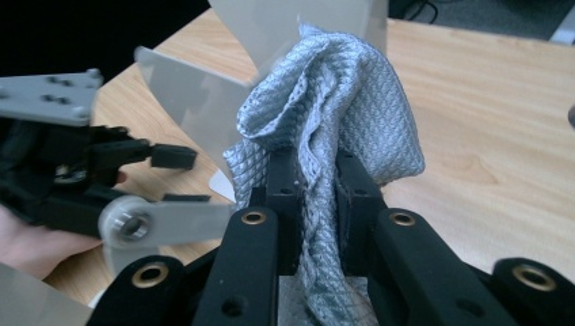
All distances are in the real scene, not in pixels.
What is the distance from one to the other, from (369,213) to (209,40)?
0.455 m

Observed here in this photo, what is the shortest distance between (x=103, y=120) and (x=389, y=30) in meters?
0.389

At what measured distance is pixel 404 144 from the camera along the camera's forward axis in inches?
4.44

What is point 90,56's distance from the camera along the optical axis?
765 mm

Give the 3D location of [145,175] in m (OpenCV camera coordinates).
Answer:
(-0.146, 0.012, 0.306)

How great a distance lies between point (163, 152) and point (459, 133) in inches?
10.18

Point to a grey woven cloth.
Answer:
(339, 102)

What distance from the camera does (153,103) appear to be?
0.390 meters

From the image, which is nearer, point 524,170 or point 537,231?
point 537,231

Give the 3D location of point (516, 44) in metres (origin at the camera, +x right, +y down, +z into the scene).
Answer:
(0.232, -0.121, 0.295)

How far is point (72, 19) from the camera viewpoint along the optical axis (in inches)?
28.23

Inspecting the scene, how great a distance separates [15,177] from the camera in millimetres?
171

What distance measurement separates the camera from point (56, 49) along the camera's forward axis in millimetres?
723

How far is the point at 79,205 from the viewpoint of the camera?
17.9 centimetres

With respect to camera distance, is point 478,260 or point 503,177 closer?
point 478,260

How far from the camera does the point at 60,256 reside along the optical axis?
204mm

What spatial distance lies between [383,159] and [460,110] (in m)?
0.194

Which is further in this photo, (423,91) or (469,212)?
(423,91)

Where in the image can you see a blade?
[195, 102]
